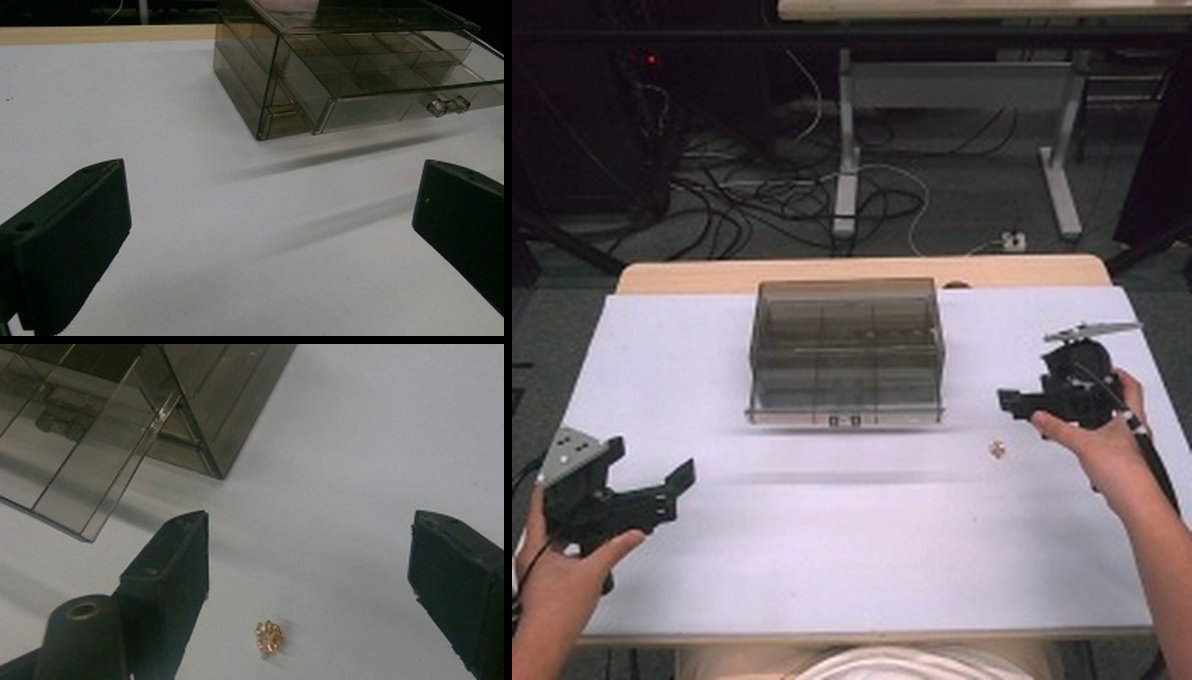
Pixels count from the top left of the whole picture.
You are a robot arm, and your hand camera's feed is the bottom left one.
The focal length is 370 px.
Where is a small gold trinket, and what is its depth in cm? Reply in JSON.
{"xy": [271, 638], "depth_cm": 18.3}
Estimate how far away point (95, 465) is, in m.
0.143
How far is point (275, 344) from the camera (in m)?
0.240
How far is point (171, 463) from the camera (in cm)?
24.1
